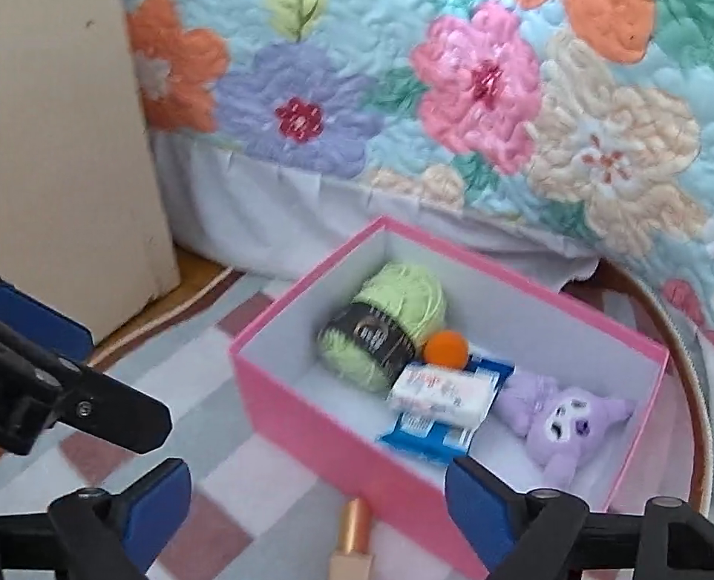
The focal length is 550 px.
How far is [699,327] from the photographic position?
14.45 inches

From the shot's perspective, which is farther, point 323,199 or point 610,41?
point 323,199

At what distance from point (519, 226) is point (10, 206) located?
0.45 metres

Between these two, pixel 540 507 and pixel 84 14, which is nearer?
pixel 540 507

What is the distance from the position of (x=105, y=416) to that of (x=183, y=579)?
277mm

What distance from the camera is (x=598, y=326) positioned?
0.42m

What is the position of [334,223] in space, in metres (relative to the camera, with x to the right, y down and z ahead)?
(-0.023, -0.069, 0.566)

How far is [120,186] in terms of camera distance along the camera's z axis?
1.595 feet

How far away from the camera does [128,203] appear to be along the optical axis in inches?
19.84

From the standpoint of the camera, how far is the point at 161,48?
48.9 cm

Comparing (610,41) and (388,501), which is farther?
(388,501)

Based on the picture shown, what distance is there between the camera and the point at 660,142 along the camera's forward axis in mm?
312

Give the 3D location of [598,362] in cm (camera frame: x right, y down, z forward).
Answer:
(20.6, 5.7, 43.5)

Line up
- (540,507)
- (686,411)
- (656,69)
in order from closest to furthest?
(540,507), (656,69), (686,411)

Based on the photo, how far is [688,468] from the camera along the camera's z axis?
1.245 feet

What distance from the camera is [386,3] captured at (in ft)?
1.51

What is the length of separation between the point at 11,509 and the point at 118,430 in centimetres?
35.2

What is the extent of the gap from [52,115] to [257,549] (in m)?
0.39

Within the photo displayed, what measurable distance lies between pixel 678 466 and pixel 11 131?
61.3 cm

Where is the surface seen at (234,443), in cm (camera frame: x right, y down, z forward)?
(-10.6, 13.2, 45.5)

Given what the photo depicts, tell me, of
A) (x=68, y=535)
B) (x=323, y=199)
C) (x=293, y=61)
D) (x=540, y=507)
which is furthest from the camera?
(x=323, y=199)

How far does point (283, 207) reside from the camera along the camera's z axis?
22.65 inches

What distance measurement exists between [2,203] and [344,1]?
344mm
